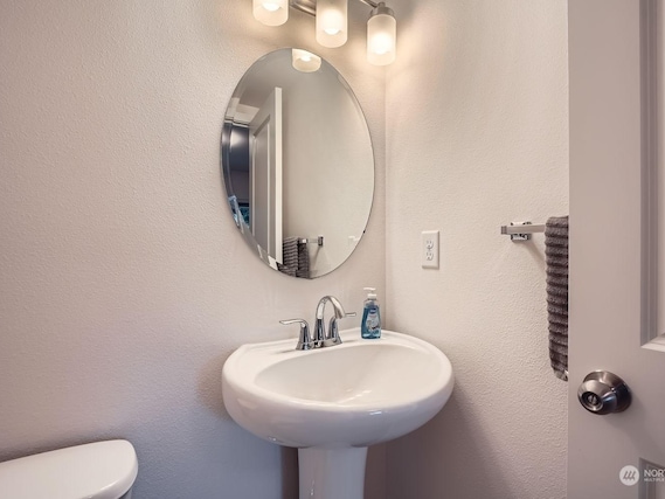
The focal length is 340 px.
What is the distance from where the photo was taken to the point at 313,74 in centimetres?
120

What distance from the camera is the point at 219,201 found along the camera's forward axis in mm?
1045

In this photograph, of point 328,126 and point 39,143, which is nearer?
point 39,143

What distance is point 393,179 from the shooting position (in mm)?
1285

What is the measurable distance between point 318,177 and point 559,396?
94 centimetres

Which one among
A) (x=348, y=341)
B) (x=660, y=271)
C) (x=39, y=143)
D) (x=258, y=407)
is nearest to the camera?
(x=660, y=271)

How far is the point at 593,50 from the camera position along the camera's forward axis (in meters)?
0.51

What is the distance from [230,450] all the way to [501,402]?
795 millimetres

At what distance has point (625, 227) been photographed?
48 cm

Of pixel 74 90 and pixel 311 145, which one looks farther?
pixel 311 145

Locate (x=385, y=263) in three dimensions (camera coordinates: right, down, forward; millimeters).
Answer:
(205, 54, 1325)

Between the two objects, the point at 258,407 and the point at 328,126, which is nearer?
the point at 258,407

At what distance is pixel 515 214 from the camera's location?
0.87m

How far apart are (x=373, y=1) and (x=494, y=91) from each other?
65cm

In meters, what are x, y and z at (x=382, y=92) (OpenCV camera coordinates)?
(0.20, -0.61, 1.33)

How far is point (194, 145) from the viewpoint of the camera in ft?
3.32

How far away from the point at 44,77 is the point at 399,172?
1036mm

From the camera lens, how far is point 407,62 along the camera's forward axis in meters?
1.22

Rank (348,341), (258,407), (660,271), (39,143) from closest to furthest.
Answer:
1. (660,271)
2. (258,407)
3. (39,143)
4. (348,341)

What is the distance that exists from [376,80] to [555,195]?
830 millimetres

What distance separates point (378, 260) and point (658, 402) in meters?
0.92

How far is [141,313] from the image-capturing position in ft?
3.07

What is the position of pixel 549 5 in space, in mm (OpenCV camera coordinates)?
(520, -584, 801)
